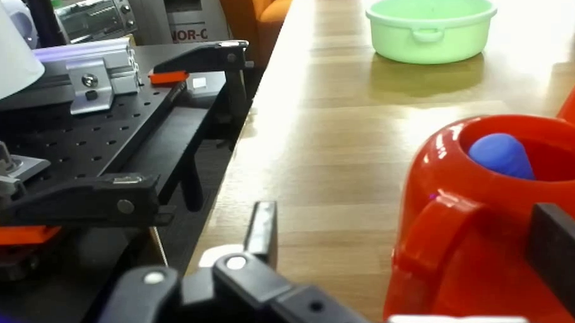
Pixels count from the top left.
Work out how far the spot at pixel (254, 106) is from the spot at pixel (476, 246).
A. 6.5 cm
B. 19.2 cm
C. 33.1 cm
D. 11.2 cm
C
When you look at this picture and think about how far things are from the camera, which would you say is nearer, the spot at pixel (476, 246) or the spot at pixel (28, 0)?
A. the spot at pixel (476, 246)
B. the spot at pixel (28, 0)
A
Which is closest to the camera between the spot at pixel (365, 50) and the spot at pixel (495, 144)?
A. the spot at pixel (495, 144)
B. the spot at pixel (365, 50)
A
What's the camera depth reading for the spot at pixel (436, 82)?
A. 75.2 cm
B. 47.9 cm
B
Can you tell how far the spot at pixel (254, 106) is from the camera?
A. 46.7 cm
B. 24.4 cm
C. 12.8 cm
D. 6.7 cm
A
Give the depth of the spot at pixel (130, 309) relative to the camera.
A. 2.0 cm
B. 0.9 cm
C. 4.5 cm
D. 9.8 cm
D
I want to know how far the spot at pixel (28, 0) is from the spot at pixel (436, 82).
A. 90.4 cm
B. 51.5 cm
B
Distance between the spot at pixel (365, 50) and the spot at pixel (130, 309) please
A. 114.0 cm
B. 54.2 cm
B
